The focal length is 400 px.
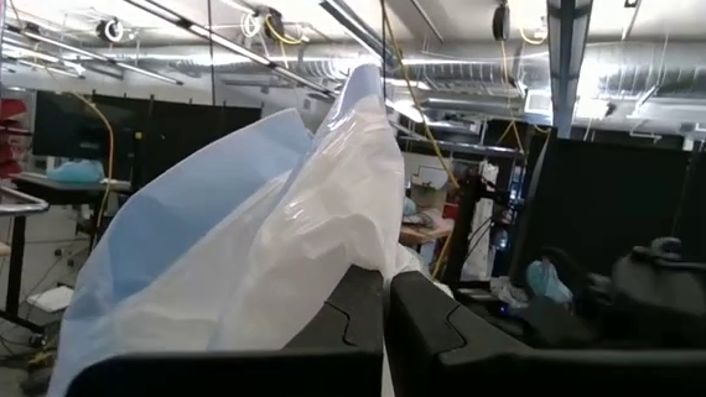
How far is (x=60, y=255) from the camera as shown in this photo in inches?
124.33

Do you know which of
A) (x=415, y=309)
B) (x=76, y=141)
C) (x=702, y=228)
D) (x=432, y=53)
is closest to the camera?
(x=415, y=309)

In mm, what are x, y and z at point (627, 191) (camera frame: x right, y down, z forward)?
(1357, -36, 1988)

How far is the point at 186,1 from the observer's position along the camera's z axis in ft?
11.685

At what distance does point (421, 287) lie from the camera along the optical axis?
8.3 centimetres

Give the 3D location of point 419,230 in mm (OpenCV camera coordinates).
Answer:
(437, 214, 2662)

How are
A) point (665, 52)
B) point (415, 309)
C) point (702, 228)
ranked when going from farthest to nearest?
1. point (665, 52)
2. point (702, 228)
3. point (415, 309)

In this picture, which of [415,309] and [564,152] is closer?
[415,309]

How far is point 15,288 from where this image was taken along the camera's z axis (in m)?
2.424

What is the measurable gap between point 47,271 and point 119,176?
41.97 inches

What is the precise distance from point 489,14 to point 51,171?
3.579m

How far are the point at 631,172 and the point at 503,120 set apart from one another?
2884 mm

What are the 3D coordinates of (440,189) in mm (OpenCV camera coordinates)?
(674, -66, 3118)

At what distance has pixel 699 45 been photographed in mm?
3233

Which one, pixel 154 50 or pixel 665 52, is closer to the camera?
pixel 665 52

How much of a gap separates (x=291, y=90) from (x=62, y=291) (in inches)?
126.74

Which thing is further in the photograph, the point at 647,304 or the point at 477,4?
the point at 477,4

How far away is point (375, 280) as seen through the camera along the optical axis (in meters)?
0.087

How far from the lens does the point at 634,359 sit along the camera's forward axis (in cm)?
3.5

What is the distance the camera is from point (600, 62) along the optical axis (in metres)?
3.522

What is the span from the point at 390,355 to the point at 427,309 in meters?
0.021

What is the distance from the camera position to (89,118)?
2509mm

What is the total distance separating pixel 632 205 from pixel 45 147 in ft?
10.697
